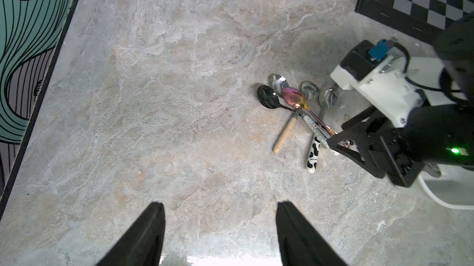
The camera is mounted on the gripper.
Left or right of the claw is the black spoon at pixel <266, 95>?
Right, judging by the image.
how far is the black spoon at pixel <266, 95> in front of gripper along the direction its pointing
Approx. 262 millimetres.
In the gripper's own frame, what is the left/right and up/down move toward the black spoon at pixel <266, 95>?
Move the gripper 88 millimetres to the right and 53 millimetres down.
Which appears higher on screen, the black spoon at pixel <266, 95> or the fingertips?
The black spoon at pixel <266, 95> is higher in the shot.
